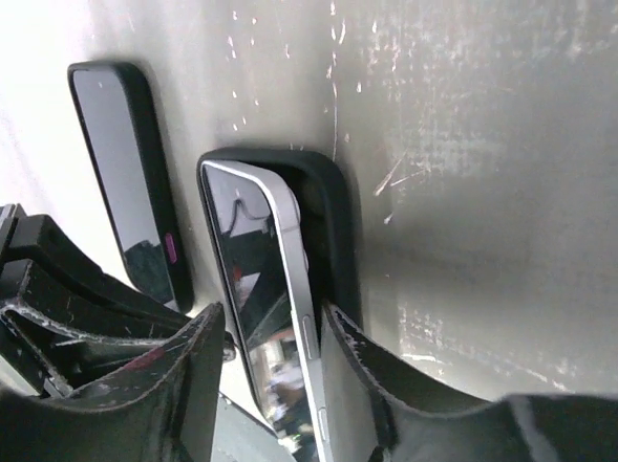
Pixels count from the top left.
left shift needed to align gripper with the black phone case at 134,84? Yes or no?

Yes.

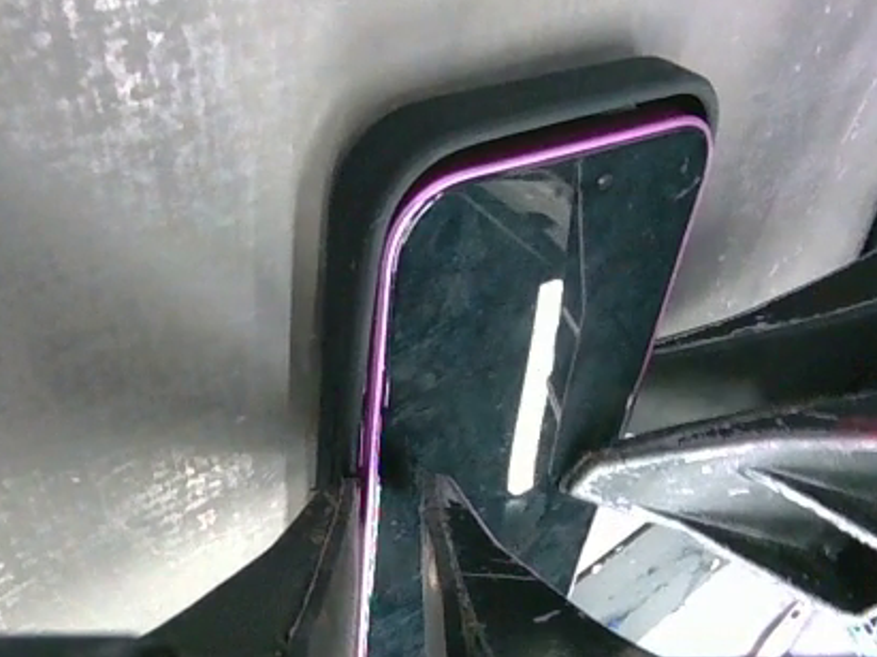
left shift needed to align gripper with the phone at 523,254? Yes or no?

No.

